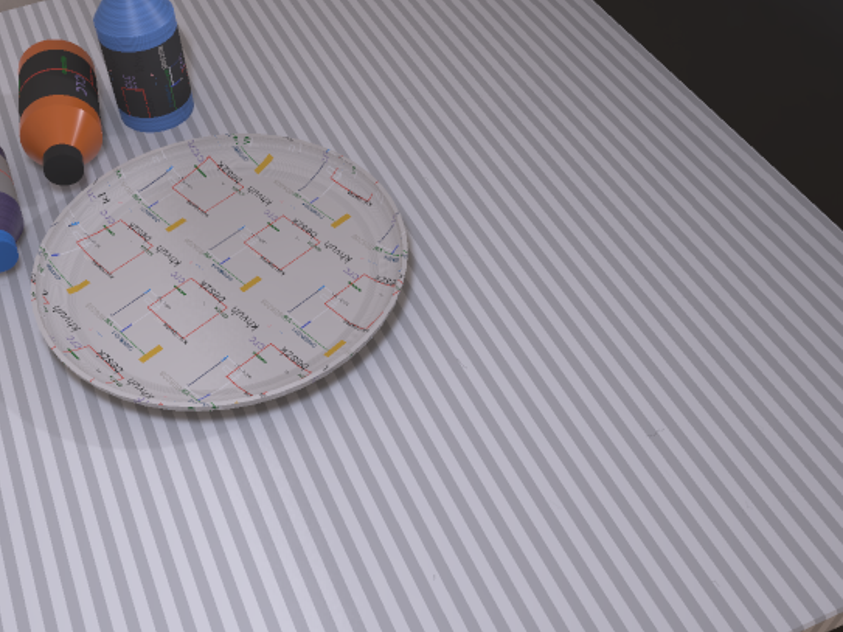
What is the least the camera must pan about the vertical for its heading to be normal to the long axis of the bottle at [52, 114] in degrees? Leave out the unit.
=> 74
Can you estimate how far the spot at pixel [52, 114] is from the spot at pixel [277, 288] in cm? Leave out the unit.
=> 22.8
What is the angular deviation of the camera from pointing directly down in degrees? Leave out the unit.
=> 41
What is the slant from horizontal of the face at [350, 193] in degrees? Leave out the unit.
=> 26
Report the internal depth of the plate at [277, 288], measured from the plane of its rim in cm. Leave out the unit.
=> 1.9
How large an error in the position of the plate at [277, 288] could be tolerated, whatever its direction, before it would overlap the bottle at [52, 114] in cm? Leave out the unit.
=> 1.3
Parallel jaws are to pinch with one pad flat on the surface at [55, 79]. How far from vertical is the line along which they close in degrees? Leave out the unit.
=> 9
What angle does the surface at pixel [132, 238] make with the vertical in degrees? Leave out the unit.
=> 90
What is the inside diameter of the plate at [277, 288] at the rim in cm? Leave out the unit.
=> 25.8
